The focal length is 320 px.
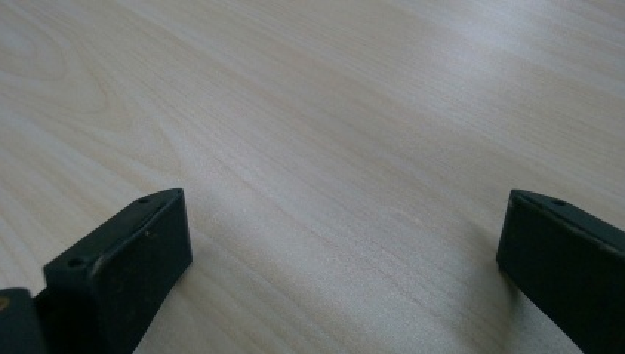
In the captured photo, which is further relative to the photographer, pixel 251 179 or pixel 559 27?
pixel 559 27

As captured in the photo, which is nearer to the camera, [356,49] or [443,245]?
[443,245]

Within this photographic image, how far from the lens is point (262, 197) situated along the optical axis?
0.349 feet

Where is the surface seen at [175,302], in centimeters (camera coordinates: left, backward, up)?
(3.9, -9.0, -3.5)

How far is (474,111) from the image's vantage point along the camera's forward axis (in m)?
0.125

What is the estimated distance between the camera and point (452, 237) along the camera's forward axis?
0.100 m

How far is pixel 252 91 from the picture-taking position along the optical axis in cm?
13.0

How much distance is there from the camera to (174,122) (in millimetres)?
122

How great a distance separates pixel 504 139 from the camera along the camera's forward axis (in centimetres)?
11.8

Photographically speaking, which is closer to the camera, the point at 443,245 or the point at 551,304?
the point at 551,304

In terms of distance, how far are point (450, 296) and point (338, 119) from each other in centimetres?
7.1

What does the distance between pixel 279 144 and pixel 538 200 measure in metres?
0.079

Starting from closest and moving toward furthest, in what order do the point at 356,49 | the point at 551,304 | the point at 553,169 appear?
the point at 551,304
the point at 553,169
the point at 356,49

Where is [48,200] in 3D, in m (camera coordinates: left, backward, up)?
(0.087, -0.106, -0.008)

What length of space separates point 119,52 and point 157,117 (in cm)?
4.6

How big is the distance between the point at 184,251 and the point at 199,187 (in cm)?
3.0

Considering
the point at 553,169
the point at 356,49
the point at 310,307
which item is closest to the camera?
the point at 310,307

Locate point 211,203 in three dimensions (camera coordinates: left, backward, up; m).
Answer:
(0.033, -0.105, -0.009)

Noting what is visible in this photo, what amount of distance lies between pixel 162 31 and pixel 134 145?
6.5 centimetres

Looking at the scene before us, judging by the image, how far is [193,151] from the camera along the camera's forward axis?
115 mm

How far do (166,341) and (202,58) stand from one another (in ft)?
0.362

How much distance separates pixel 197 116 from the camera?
123 mm

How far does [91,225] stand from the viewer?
10.1cm
